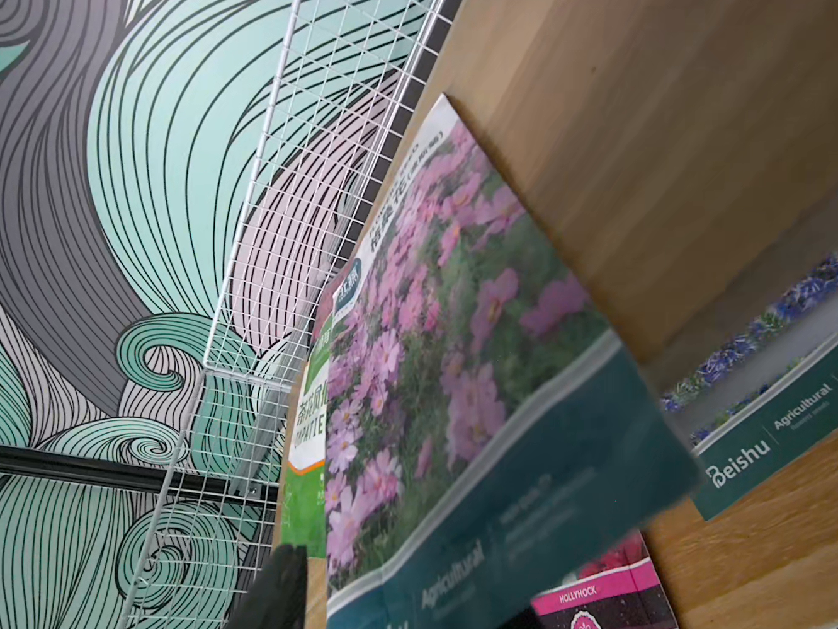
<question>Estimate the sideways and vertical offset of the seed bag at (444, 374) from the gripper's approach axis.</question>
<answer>right: 17 mm, then up: 29 mm</answer>
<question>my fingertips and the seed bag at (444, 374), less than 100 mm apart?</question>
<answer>yes</answer>
